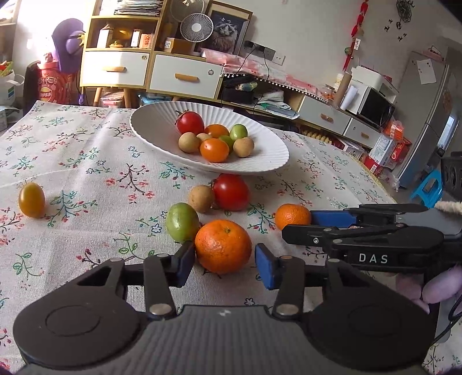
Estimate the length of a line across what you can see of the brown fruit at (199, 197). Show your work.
Real span ≈ 2.4 cm
Edges: (189, 192), (212, 204)
Span in pixels = sqrt((212 - 189)^2 + (204 - 192)^2) = 26 px
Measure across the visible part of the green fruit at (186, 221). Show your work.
Real span ≈ 2.6 cm
Edges: (166, 225), (198, 219)
Span in pixels = sqrt((198 - 166)^2 + (225 - 219)^2) = 33 px
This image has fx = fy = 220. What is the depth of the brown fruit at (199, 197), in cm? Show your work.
Depth = focal length * real span / span in pixels = 220 * 2.4 / 26 = 20.3 cm
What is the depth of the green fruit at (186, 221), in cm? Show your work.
Depth = focal length * real span / span in pixels = 220 * 2.6 / 33 = 17.3 cm
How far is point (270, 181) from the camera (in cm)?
27.8
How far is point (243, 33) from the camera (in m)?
1.05
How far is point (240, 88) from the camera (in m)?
1.05
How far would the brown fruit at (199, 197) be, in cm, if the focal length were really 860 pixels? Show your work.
Depth = focal length * real span / span in pixels = 860 * 2.4 / 26 = 79.4 cm
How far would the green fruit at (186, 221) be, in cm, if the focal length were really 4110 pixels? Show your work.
Depth = focal length * real span / span in pixels = 4110 * 2.6 / 33 = 323.8 cm
